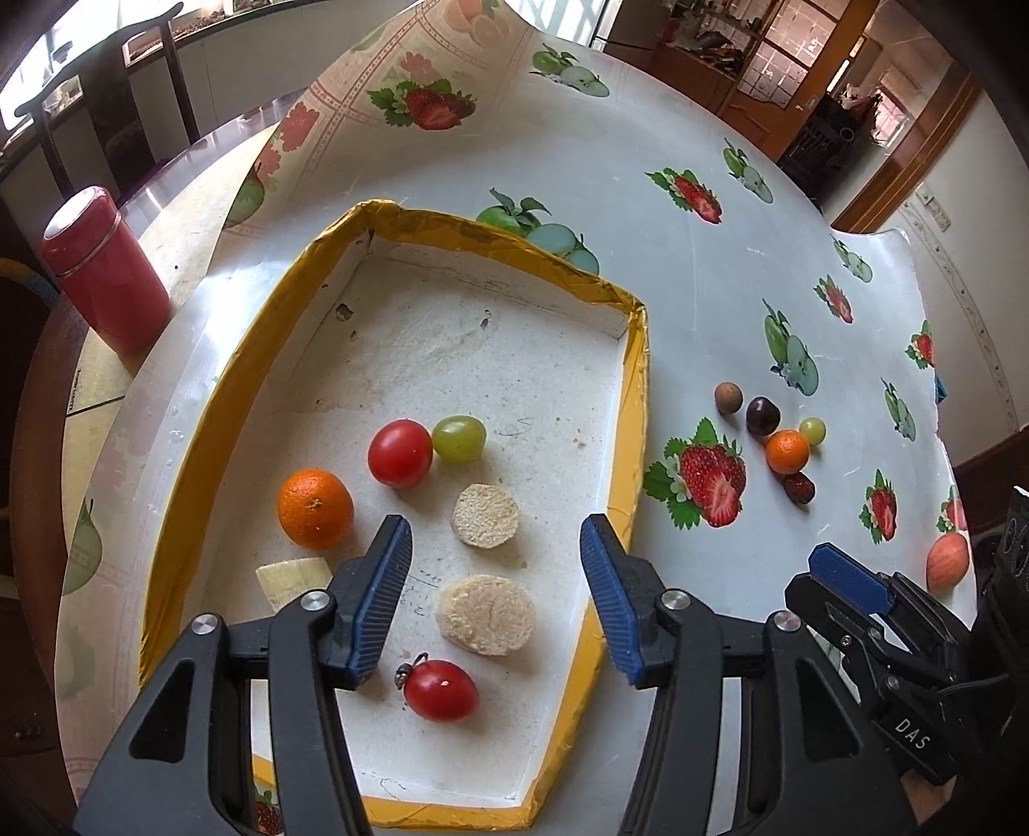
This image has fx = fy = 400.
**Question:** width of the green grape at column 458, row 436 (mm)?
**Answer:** Approximately 25 millimetres

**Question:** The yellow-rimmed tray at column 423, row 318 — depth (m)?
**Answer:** Approximately 0.229 metres

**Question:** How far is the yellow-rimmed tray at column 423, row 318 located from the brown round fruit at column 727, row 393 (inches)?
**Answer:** Approximately 8.2 inches

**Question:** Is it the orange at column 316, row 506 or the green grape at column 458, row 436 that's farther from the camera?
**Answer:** The green grape

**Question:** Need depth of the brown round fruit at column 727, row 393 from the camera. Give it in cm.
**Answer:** Approximately 24.2 centimetres

